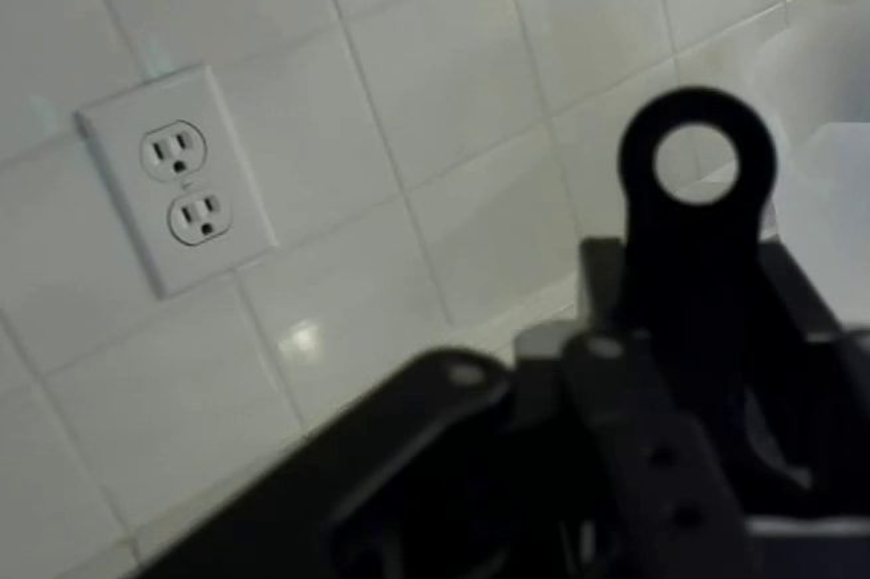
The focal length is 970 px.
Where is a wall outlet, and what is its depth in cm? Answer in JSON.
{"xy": [158, 129], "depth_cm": 50.9}
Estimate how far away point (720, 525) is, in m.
0.087
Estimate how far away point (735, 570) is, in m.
0.080
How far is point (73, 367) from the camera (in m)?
0.519
